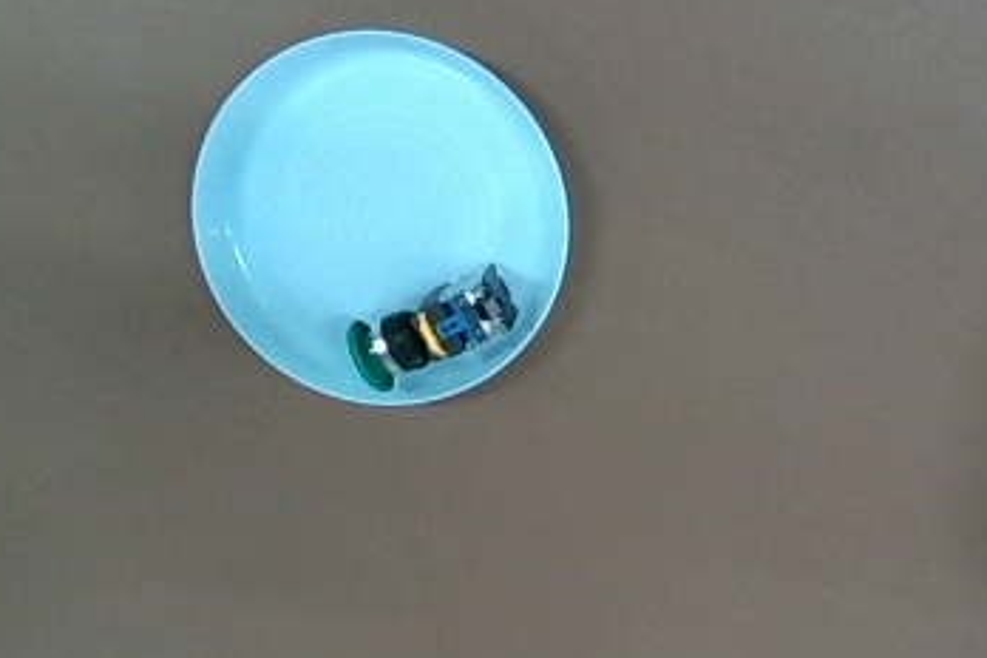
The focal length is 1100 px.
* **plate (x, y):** (347, 191)
